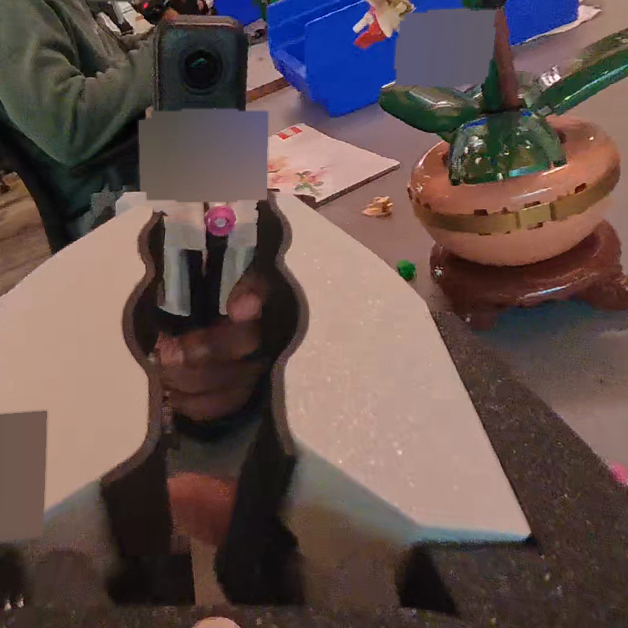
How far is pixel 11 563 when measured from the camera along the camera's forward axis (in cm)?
6.0

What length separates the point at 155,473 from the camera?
0.240 feet

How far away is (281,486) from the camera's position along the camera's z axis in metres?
0.075

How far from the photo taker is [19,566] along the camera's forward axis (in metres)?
0.061

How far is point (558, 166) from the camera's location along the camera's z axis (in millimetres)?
236

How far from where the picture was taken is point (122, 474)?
2.65 inches

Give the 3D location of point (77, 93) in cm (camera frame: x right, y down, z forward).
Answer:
(-37.7, -34.6, 82.9)

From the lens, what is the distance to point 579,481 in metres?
0.076

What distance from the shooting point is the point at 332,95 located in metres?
0.582

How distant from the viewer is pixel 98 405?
0.074 metres
